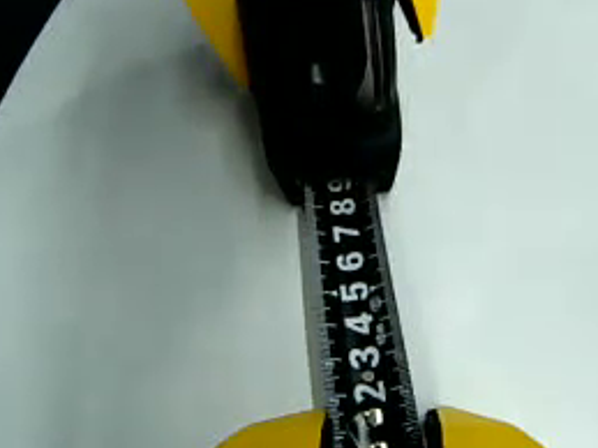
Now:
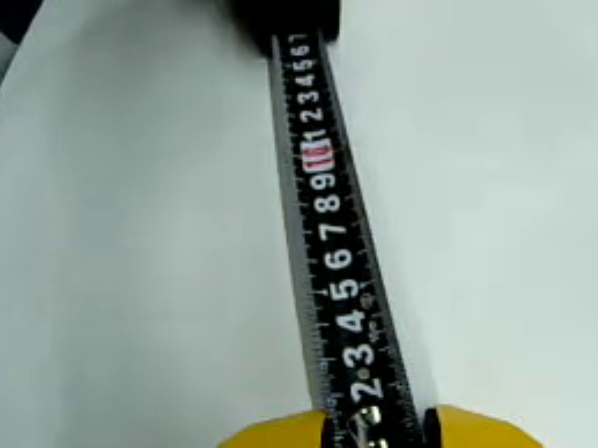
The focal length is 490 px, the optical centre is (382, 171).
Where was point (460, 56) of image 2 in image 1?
[540, 235]
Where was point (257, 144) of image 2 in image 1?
[278, 343]
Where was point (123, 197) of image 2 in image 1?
[111, 381]
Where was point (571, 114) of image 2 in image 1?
out of view
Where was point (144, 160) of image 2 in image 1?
[134, 335]
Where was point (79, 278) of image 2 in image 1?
out of view
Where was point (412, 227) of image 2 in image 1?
out of view
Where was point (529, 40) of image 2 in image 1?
out of view
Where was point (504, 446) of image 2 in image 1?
on the gripper
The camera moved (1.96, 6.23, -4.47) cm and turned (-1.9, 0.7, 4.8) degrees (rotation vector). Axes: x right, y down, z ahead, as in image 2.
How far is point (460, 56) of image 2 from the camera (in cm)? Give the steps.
Same point in image 1: (540, 235)
Lens distortion: too large to triangulate
Estimated depth ≈ 20.8 cm
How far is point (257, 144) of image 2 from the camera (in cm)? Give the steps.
Same point in image 1: (278, 343)
Lens distortion: too large to triangulate
Estimated depth ≈ 19.0 cm
